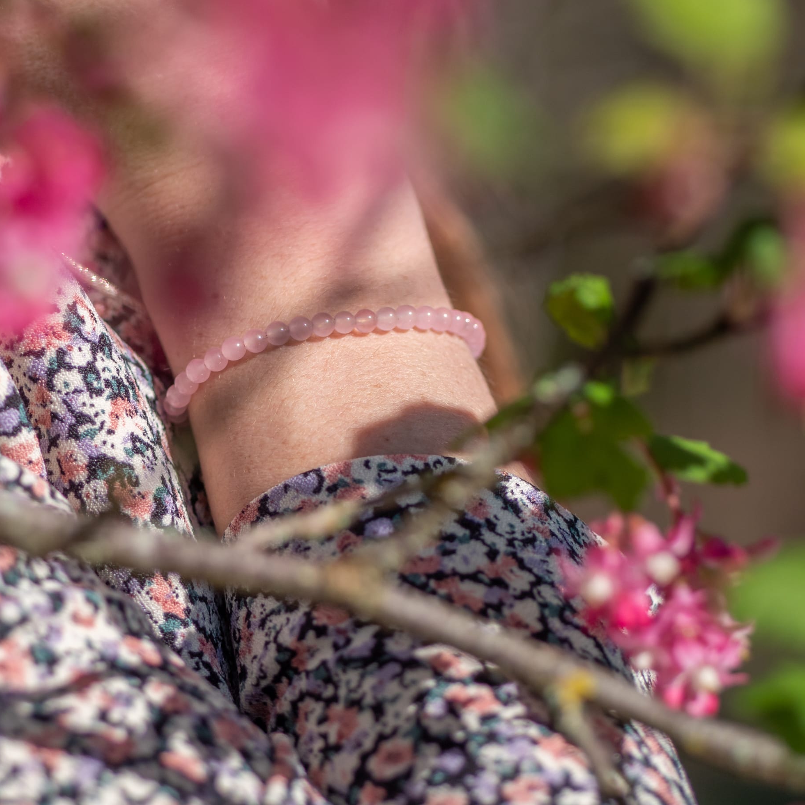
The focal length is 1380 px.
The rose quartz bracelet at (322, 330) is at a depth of 26.6 cm.
